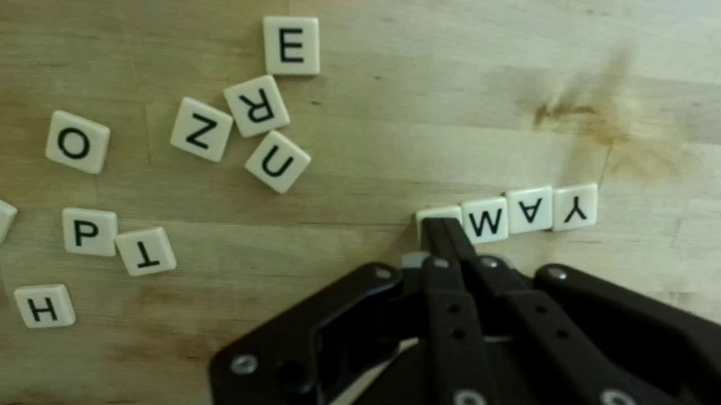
Question: In screen terms, is the tile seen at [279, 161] up or down from the pale block seen at [43, 300]?
Answer: up

Question: Is the tile thinner than 3.3cm in width?
Answer: Yes.

Question: When the pale block seen at [43, 300] is moved to the tile, does it go right or left in the photo?
Answer: right

